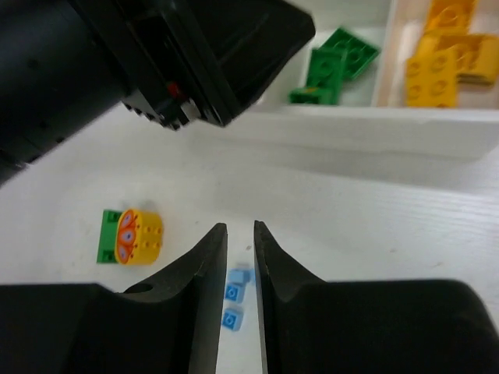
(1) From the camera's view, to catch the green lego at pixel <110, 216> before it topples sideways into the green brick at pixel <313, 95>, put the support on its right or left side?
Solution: Right.
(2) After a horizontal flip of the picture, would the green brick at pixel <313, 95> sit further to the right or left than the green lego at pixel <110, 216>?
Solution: Left.
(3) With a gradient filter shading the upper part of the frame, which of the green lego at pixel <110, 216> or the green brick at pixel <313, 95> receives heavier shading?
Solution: The green brick.
